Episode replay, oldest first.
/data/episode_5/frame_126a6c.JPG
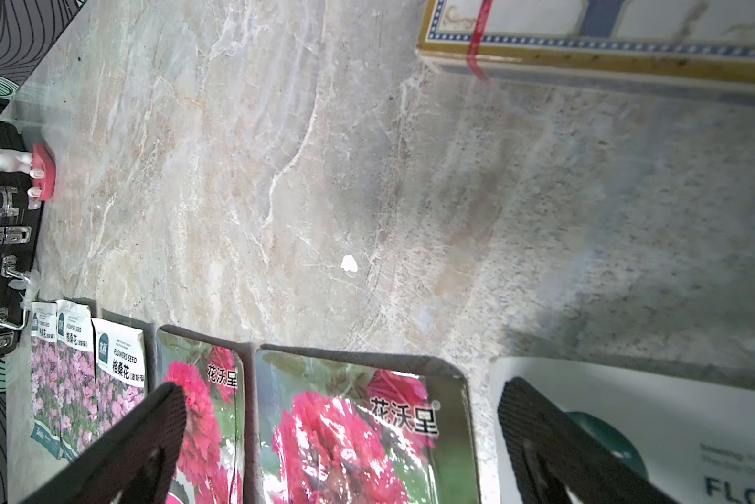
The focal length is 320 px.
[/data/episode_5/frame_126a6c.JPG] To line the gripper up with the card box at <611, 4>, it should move 7 centimetres right and 10 centimetres up.
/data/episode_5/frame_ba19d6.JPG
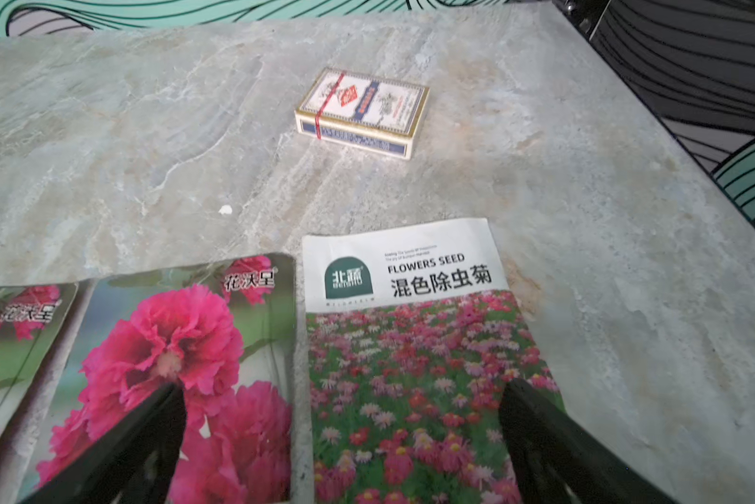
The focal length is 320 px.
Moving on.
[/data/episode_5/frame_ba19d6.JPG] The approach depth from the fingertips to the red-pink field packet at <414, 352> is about 5 centimetres.
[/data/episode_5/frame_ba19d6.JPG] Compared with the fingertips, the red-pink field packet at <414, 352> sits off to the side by 4 centimetres right.
